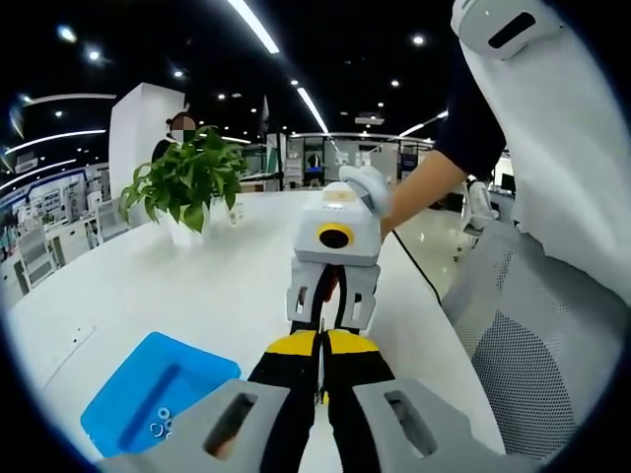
(1) What is the depth value of the spot at 189,236 in centimetres? No need to be exact. Say it as you would aloud.
Solution: fifty-three centimetres
(2) which is deeper the spot at 354,127 or the spot at 301,303
Solution: the spot at 354,127
(3) Of the spot at 381,215 and the spot at 254,307, which one is farther from the camera?
Solution: the spot at 254,307
